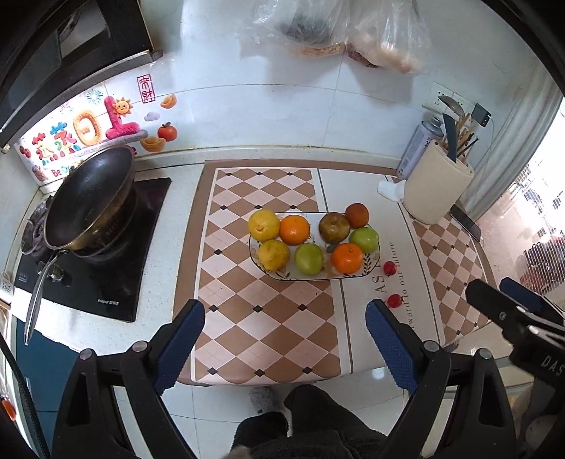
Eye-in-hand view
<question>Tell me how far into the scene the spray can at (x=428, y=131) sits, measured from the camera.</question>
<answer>around 435 mm</answer>
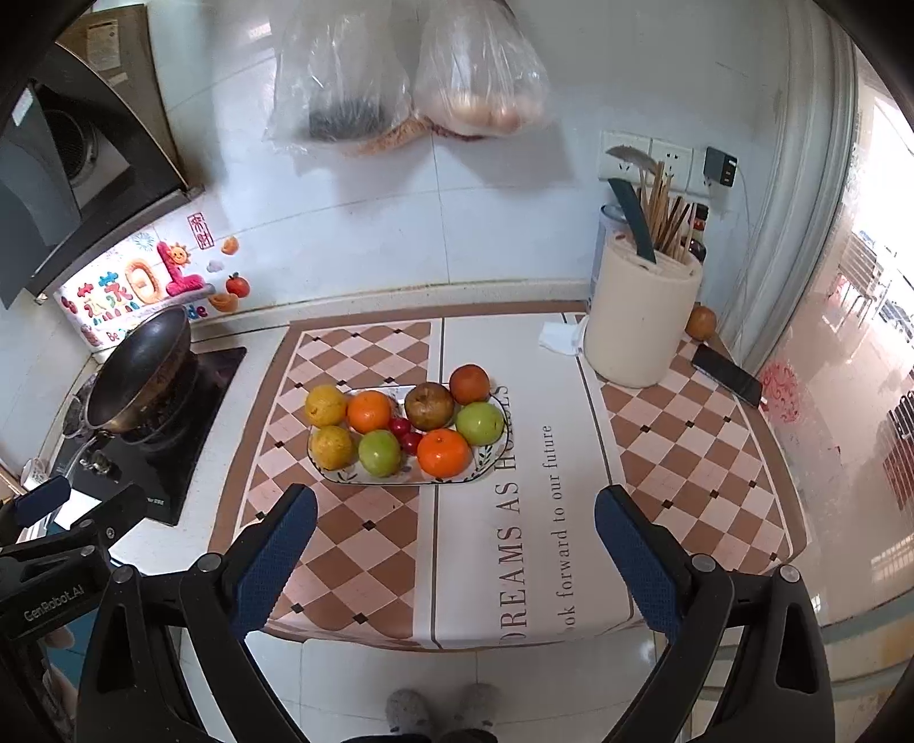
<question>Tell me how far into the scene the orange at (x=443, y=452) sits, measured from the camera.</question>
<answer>around 404 mm</answer>
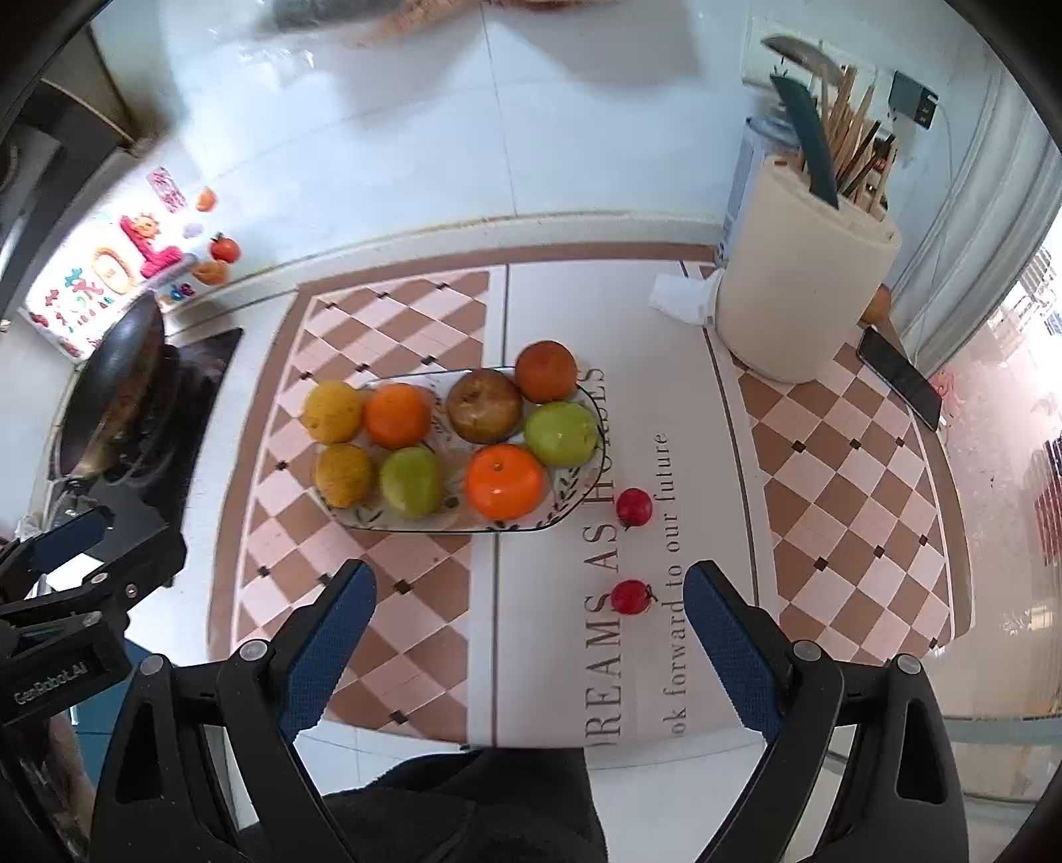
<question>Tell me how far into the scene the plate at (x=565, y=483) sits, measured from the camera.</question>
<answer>around 346 mm</answer>
